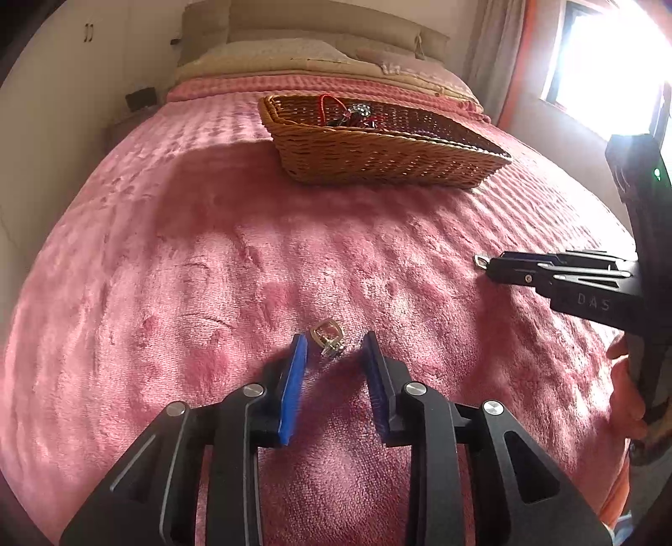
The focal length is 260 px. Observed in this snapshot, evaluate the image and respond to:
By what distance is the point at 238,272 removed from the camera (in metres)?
0.145

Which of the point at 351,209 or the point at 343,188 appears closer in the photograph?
the point at 351,209

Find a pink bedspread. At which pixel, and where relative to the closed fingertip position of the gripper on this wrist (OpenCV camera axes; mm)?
(210, 260), offset (-78, -46, 17)

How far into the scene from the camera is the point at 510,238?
22.0 centimetres

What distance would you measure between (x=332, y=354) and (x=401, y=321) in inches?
1.69

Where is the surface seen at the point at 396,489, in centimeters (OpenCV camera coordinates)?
(2.5, 8.7, 7.8)

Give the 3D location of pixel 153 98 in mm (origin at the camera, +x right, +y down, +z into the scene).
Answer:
(-1196, -1175, 1058)

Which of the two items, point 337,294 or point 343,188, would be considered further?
point 343,188

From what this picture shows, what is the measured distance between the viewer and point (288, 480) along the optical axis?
0.077 metres

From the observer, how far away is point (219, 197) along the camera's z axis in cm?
19.5

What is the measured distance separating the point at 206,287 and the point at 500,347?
17.8 centimetres

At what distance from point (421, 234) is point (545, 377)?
5.67 inches

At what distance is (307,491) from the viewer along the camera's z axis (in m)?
0.075

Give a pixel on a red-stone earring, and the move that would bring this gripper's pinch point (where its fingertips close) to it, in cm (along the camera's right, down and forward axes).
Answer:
(328, 337), offset (-0.3, -0.6, -0.5)

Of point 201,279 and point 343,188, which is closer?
point 201,279

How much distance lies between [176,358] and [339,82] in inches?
44.61

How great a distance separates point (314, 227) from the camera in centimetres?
18.1

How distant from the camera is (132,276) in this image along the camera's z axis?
0.423ft

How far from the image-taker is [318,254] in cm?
16.3
